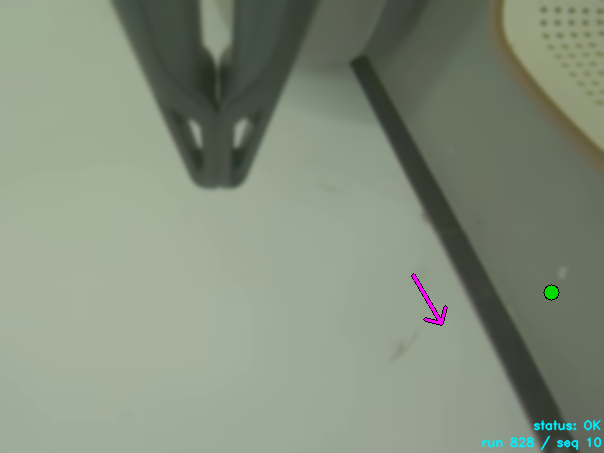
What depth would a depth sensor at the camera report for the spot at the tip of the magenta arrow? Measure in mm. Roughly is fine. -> 623 mm.
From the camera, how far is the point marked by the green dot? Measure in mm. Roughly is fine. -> 575 mm.
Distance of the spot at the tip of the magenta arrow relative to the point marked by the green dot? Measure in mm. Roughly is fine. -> 131 mm.
